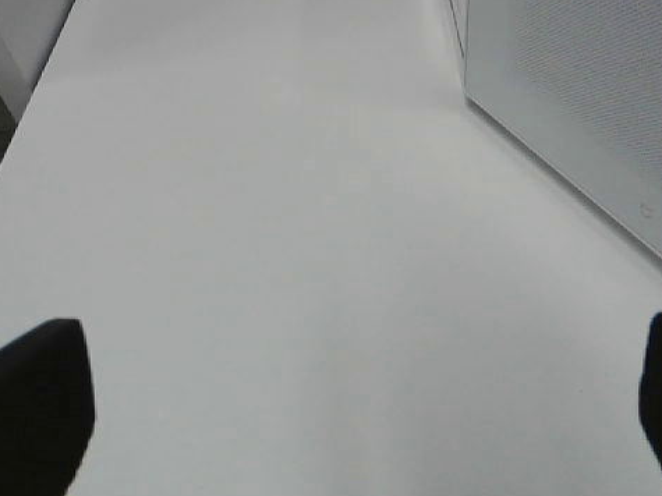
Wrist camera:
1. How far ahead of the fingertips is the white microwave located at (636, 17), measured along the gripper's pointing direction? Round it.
About 10 in
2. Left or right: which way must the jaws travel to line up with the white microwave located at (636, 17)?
Right
